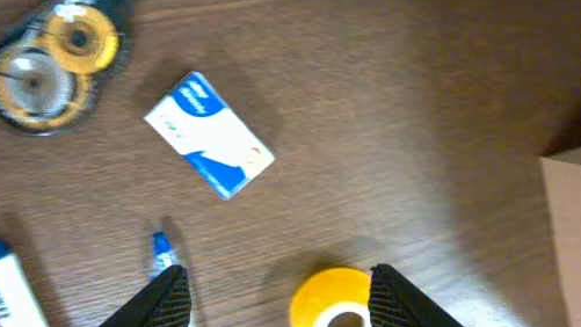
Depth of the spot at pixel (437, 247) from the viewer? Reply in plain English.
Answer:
Its depth is about 0.206 meters.
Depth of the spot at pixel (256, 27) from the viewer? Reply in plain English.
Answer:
Its depth is about 0.177 meters.
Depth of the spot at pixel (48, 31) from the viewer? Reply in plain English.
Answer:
Its depth is about 0.155 meters.
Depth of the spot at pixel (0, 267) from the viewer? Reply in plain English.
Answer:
Its depth is about 0.169 meters.
